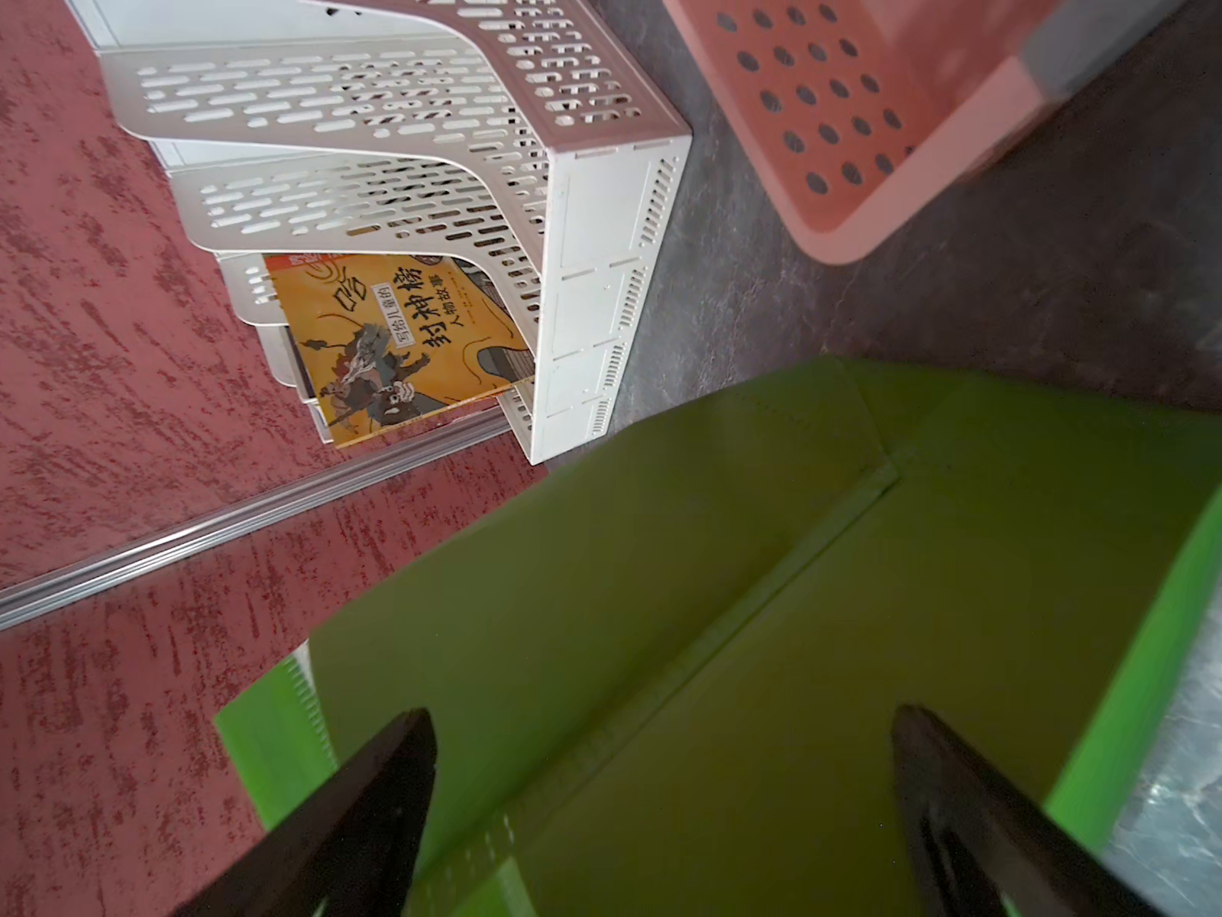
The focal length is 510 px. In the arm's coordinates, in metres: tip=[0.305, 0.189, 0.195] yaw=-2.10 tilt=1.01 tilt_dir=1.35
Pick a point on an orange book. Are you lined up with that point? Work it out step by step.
Orange book: at (399, 350)
Where the gripper would land if lowered straight down: (1108, 406)
Gap right in the picture ≈ -0.355 m
Gap up in the picture ≈ -0.104 m (as if seen from straight overhead; perspective puts the point's pixel above the landing spot)
Picture right, in the arm's axes = (cos(yaw), sin(yaw)) = (cos(-2.10), sin(-2.10)) = (-0.505, -0.863)
Picture up, in the arm's axes = (-sin(yaw), cos(yaw)) = (0.863, -0.505)
Move = gap right · picture right + gap up · picture up = -0.355 · (-0.505, -0.863) + (-0.104) · (0.863, -0.505) = (0.090, 0.359) m
Target = tip + move = (0.305, 0.189) + (0.090, 0.359) = (0.395, 0.548) m
Length of the move = √(0.090² + 0.359²) = 0.370 m
Lined up (within 0.02 m)? 0.370 ≥ 0.02, so no
